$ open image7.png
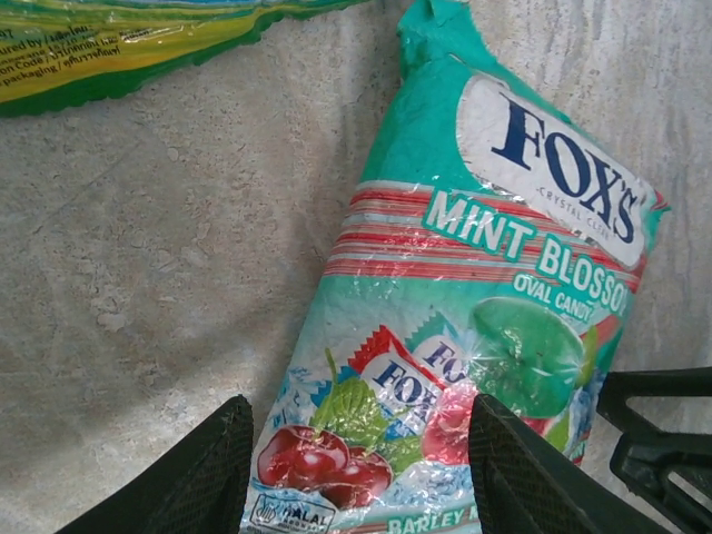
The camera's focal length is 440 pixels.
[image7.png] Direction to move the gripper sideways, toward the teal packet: right.
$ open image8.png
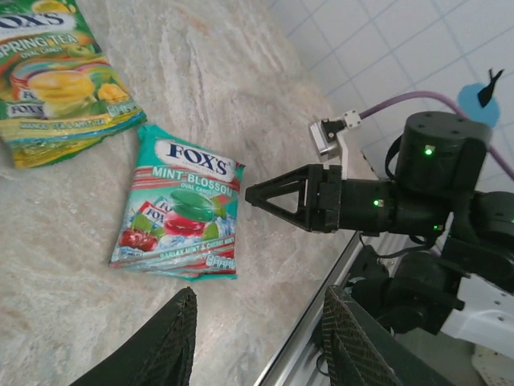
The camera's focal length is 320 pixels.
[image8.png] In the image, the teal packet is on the left.
